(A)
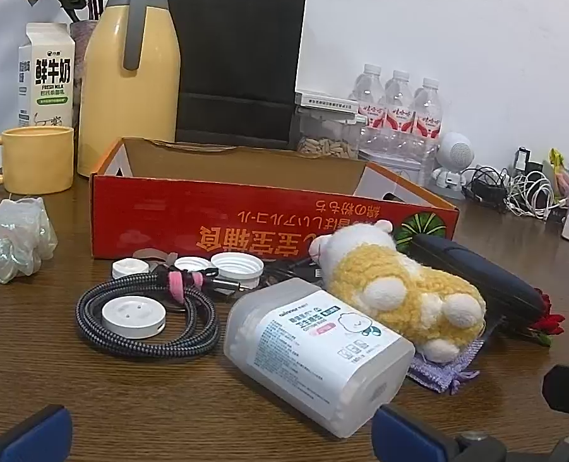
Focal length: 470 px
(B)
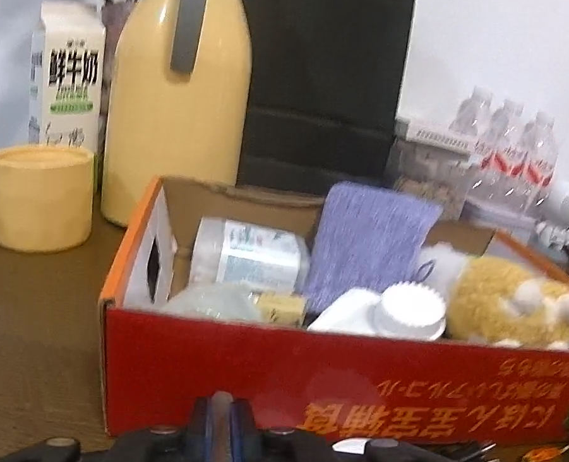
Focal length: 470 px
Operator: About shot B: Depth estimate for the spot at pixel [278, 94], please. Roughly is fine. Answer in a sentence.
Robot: The spot at pixel [278, 94] sits 564 mm from the camera.
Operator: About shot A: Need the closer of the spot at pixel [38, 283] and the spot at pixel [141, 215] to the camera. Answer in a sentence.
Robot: When the spot at pixel [38, 283] and the spot at pixel [141, 215] are compared by distance to the camera, the closer is the spot at pixel [38, 283].
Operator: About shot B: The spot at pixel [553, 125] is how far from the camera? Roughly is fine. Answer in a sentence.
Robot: The range from the camera to the spot at pixel [553, 125] is 708 mm.
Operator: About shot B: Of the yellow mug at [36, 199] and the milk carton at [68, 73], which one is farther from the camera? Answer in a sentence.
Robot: Comparing the milk carton at [68, 73] with the yellow mug at [36, 199], the object at greater depth is the milk carton.
